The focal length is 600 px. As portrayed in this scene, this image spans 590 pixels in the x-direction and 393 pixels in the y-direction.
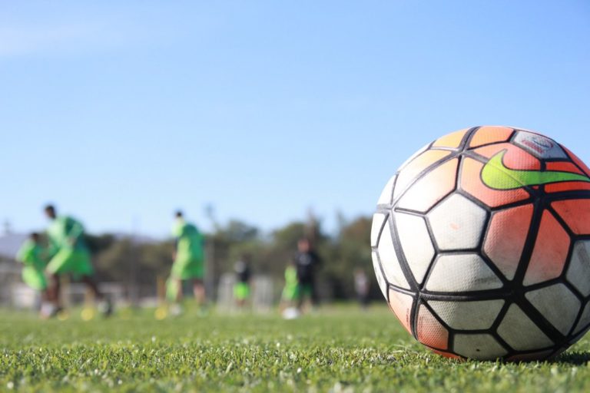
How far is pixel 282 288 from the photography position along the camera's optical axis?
120ft

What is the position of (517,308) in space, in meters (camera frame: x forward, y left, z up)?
(3.29, -1.21, -0.61)

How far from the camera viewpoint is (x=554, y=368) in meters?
3.19

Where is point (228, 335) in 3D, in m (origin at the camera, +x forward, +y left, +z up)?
(6.55, 0.72, -1.51)

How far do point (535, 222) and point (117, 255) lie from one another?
158ft

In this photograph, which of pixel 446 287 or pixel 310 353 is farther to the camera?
pixel 310 353

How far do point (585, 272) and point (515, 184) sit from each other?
62 centimetres

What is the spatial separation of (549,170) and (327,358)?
1.79 metres

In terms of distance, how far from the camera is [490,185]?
3.36 metres

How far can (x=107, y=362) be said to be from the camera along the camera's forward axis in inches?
143

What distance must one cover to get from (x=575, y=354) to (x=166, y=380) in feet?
9.24

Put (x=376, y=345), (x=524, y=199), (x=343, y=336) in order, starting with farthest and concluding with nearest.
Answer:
(x=343, y=336), (x=376, y=345), (x=524, y=199)

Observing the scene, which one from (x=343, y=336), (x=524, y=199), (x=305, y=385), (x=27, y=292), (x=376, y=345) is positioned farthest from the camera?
(x=27, y=292)

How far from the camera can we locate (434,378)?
294 cm

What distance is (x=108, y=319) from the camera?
477 inches

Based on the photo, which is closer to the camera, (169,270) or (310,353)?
(310,353)

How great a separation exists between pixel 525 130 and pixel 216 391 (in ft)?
8.12

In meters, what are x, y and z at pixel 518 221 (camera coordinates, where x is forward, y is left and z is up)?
(3.27, -1.21, -0.14)

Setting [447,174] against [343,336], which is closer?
[447,174]

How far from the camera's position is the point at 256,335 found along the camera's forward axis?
6637mm

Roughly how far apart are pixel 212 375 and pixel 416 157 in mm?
1838

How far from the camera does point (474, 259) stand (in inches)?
129

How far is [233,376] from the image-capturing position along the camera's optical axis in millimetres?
3029
